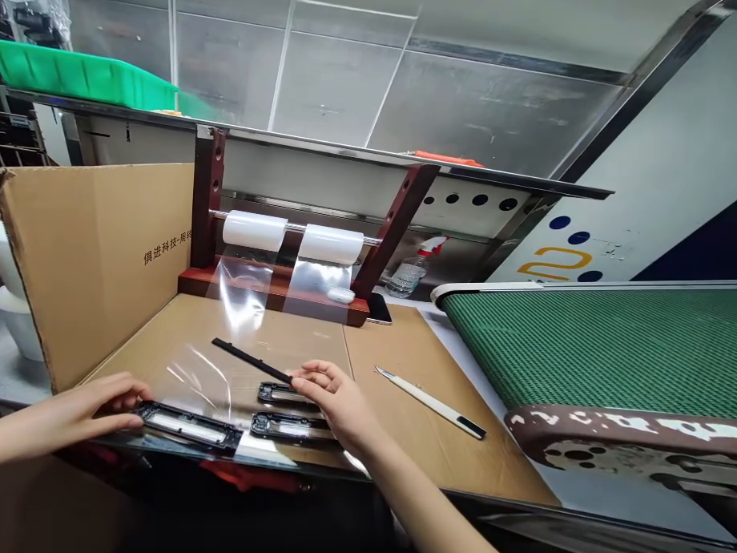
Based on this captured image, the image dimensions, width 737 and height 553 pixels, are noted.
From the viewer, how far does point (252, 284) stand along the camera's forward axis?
1.443ft

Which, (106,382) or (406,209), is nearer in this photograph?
(106,382)

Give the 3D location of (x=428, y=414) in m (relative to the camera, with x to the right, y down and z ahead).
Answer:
(0.075, 0.250, 0.396)

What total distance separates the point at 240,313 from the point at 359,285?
0.266 metres

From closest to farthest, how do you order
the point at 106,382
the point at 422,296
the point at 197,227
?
the point at 106,382 < the point at 197,227 < the point at 422,296

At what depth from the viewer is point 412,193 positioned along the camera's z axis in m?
0.447

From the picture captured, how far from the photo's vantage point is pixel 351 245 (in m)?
0.480

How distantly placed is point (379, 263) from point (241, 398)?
37.4 centimetres

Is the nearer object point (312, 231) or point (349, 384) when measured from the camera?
point (349, 384)

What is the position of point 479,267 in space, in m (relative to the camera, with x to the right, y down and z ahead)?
(0.289, -0.034, 0.820)

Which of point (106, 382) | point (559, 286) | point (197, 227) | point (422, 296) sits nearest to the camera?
point (106, 382)

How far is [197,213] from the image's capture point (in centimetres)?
39.9

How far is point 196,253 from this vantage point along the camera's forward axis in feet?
1.477

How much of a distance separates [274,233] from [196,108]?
1.418 ft

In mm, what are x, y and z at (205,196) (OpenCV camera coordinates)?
(-285, -194, 381)

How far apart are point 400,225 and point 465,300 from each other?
276 mm

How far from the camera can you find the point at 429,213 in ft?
2.347

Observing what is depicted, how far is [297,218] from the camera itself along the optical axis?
641 millimetres

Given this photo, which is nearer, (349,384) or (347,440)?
(347,440)

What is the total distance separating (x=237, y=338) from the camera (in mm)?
357

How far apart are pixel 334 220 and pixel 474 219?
352 mm

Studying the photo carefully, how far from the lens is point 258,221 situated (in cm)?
42.5

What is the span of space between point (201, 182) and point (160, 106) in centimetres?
26.2
